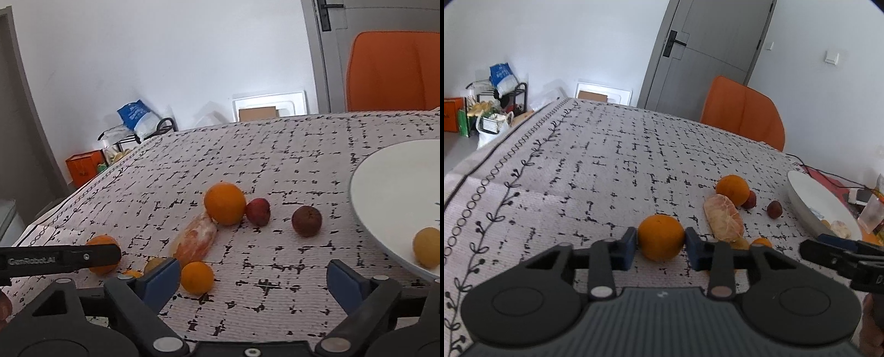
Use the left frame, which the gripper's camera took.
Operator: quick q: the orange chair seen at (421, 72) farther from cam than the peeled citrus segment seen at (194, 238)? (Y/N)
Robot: Y
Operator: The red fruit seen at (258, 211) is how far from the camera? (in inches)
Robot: 9.9in
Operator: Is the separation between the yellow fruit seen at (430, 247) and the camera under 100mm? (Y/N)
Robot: N
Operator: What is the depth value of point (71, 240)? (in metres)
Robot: 0.320m
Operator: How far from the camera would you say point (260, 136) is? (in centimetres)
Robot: 46.1cm
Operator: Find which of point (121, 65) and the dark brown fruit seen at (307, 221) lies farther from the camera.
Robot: point (121, 65)
